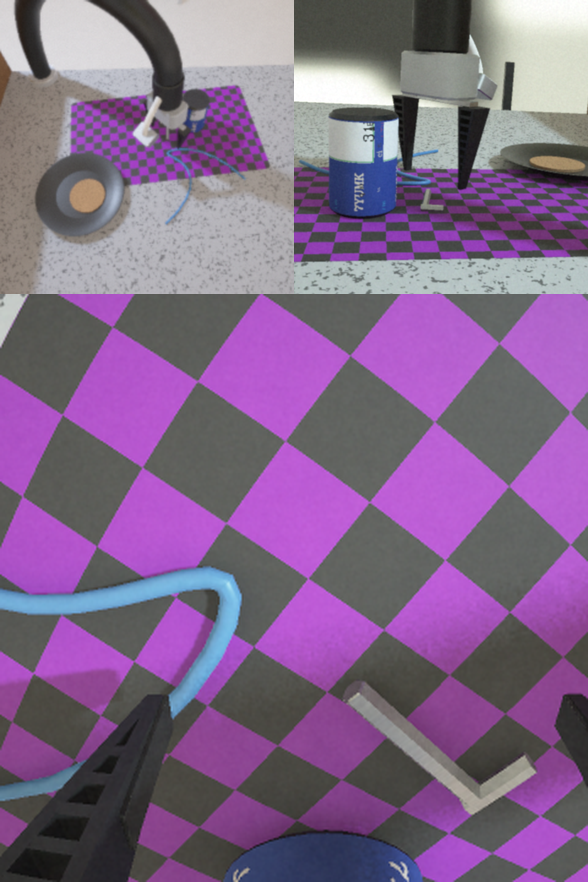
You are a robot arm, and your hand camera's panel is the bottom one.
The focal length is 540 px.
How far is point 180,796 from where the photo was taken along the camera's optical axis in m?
0.16

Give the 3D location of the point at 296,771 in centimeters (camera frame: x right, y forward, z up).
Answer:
(0.1, 15.7, -5.5)

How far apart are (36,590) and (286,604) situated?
6.7cm

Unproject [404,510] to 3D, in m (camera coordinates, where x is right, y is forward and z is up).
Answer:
(0.026, 0.123, 0.018)

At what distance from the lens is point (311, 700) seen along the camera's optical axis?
5.74 inches

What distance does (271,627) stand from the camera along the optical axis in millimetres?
137

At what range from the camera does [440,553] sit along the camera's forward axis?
0.13 meters

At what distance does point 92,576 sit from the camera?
0.13 m

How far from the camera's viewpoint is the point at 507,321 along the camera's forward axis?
10.4 cm

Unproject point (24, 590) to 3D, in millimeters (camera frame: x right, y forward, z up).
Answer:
(-73, 135, 0)

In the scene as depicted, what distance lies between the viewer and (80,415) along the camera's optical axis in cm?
11.6

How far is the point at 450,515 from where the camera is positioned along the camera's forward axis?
0.405 ft

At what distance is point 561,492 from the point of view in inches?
4.70
